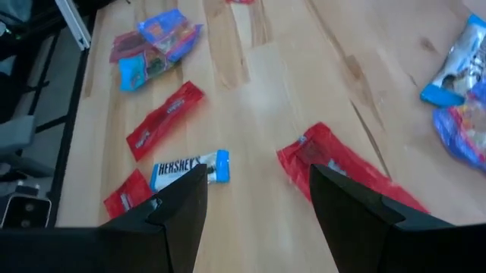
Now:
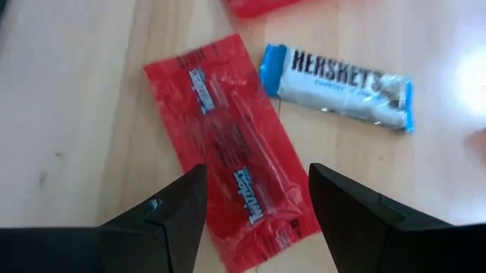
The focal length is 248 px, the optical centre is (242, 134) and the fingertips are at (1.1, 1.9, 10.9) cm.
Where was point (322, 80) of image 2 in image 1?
[172, 173]
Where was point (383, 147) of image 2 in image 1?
[214, 196]
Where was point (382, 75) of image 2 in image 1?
[200, 157]
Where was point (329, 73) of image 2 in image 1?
[175, 169]
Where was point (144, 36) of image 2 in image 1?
[105, 186]
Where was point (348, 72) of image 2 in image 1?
[184, 163]
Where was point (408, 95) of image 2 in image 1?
[218, 160]
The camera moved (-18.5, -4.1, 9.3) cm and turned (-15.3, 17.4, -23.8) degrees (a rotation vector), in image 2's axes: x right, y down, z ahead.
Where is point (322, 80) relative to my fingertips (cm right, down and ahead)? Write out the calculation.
Same point in image 1: (172, 173)
Lens distortion: small
With the camera's turn undone = (172, 173) rotated by (15.3, -17.4, 23.8) degrees = (83, 54)
Disparity in x = 83 - 322 = -239 px
Pixels from centre = 83 - 242 = -159 px
Depth = (focal length × move right - pixels from centre × move ahead) / disparity = (248 × (-18.5) - (-159) × 9.3) / (-239) = (-4588 - (-1478.7)) / (-239) = -3109.3 / (-239) = 13.0 cm
Right of the camera = (x - centre x) × depth / focal length = (322 - 242) × 13.0 / 248 = 4.2 cm
Down from the camera = (y - centre y) × depth / focal length = (80 - 134) × 13.0 / 248 = -2.8 cm
Offset = (right, down, depth) - fingertips = (4.2, -2.8, 13.0) - (1.1, 1.9, 10.9) = (3.1, -4.7, 2.1) cm
If I closed now, would that point be between the fingertips? no
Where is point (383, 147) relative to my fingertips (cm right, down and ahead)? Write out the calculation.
Same point in image 1: (214, 196)
Lens distortion: small
With the camera's turn undone = (214, 196) rotated by (15.3, -17.4, 23.8) degrees = (125, 98)
Disparity in x = 125 - 383 = -258 px
Pixels from centre = 125 - 242 = -117 px
Depth = (focal length × move right - pixels from centre × move ahead) / disparity = (248 × (-18.5) - (-117) × 9.3) / (-258) = (-4588 - (-1088.1)) / (-258) = -3499.9 / (-258) = 13.6 cm
Right of the camera = (x - centre x) × depth / focal length = (383 - 242) × 13.6 / 248 = 7.7 cm
Down from the camera = (y - centre y) × depth / focal length = (147 - 134) × 13.6 / 248 = 0.7 cm
Offset = (right, down, depth) - fingertips = (7.7, 0.7, 13.6) - (1.1, 1.9, 10.9) = (6.6, -1.2, 2.7) cm
If I closed now, would that point be between the fingertips? no
